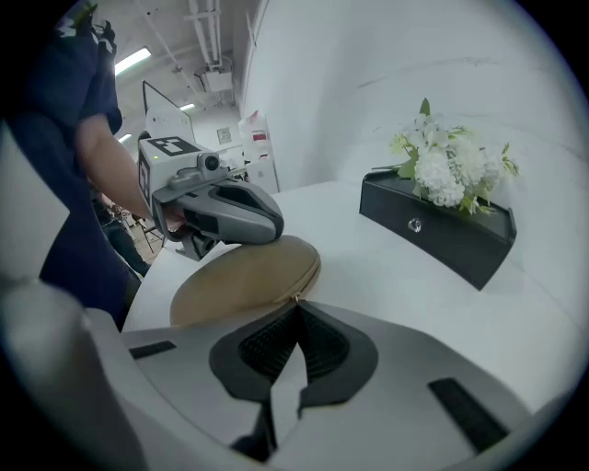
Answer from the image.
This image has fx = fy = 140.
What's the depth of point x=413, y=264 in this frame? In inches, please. 5.9 in.
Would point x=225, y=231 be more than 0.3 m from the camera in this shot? No.
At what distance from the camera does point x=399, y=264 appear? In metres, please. 0.155 m.
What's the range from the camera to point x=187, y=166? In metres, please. 0.124 m.
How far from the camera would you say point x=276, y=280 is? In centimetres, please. 10.9 cm.
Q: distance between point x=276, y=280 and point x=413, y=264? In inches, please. 6.9 in.
